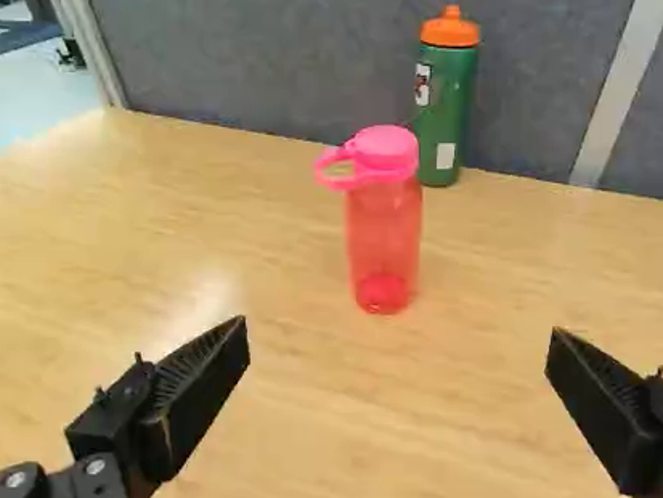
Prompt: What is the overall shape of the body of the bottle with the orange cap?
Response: It is a tall, roughly cylindrical shape.

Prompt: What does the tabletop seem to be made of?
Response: Wood or wood-look laminate

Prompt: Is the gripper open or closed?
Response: The gripper is open, with its two fingers spread wide apart.

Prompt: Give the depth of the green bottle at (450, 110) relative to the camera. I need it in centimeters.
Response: approx. 46.2cm

